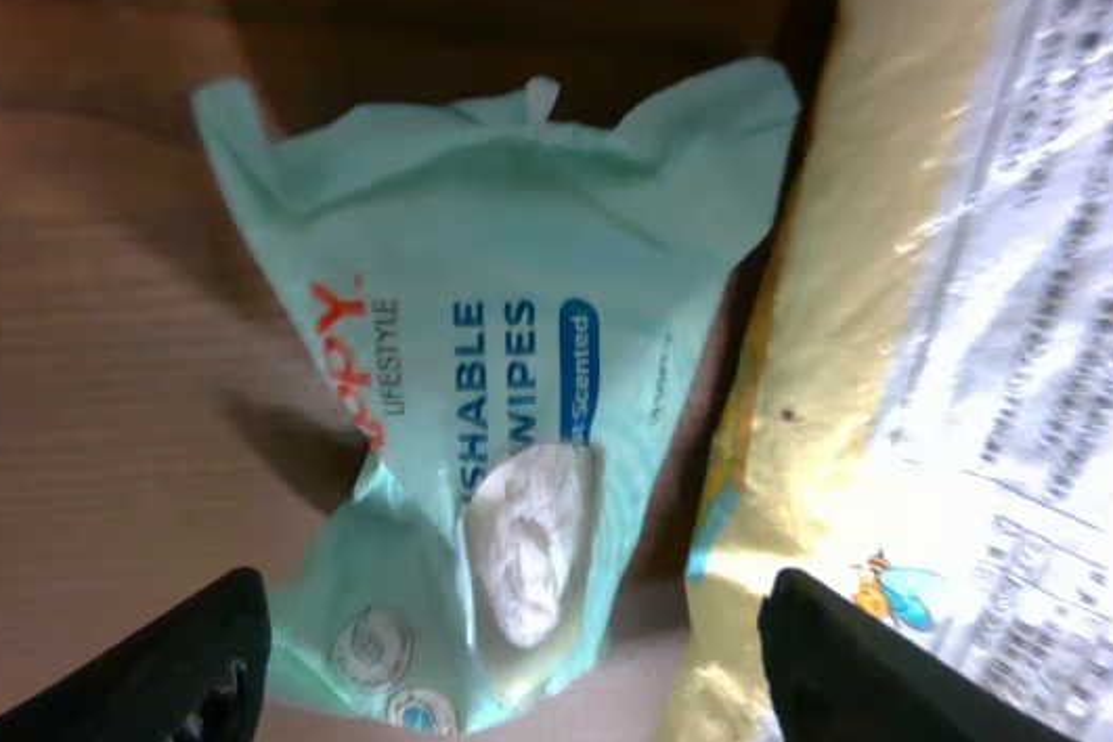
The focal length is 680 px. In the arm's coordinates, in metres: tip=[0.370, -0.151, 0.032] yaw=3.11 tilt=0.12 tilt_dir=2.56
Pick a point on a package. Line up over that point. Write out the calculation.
Package: at (497, 248)
Where the gripper would land: (501, 597)
Gap right in the picture: about 0.000 m
Gap up in the picture: about 0.050 m
Picture right, in the arm's axes = (cos(yaw), sin(yaw)) = (cos(3.11), sin(3.11)) = (-1.000, 0.032)
Picture up, in the arm's axes = (-sin(yaw), cos(yaw)) = (-0.032, -1.000)
Move = gap right * picture right + gap up * picture up = 0.000 * (-1.000, 0.032) + 0.050 * (-0.032, -1.000) = (-0.002, -0.050) m
New position = tip + move = (0.370, -0.151) + (-0.002, -0.050) = (0.368, -0.201) m
Distance to move = sqrt((-0.002)^2 + (-0.050)^2) = 0.050 m
Already lined up (within 0.02 m)? 0.050 >= 0.02, so no
